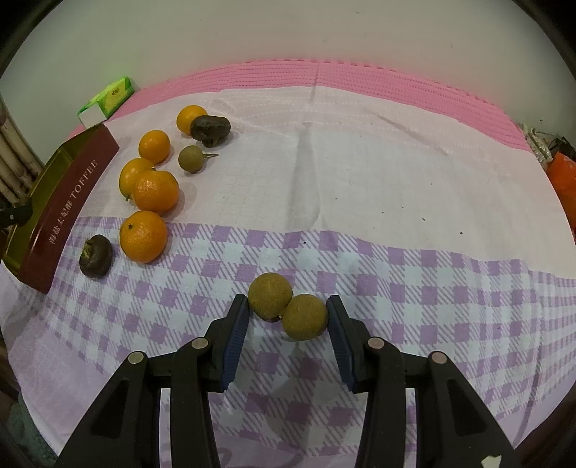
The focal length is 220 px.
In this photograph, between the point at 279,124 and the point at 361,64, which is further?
the point at 361,64

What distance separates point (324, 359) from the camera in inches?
4.30

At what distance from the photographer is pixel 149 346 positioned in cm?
11.6

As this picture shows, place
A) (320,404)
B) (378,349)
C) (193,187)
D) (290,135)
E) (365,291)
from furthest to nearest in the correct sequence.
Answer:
(290,135) > (193,187) > (365,291) > (320,404) > (378,349)

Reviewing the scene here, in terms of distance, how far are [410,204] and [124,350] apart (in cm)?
24.3

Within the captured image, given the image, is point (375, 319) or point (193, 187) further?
point (193, 187)

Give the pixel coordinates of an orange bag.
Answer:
(563,178)

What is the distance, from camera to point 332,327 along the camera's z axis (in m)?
0.101

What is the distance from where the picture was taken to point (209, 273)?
139mm

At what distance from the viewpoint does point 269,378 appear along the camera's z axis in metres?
0.107

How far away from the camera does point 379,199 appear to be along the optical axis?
0.516 ft

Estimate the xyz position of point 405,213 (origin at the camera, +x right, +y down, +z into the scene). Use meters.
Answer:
(0.091, -0.023, 0.151)

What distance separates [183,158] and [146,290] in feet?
0.378

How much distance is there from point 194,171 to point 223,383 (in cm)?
17.7

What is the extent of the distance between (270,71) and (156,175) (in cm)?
30.0

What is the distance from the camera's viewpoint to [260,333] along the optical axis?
0.119m

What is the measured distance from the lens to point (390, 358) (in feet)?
0.216

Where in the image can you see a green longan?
(192, 158)

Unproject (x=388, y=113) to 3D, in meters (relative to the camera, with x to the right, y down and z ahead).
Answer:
(0.127, -0.161, 0.220)
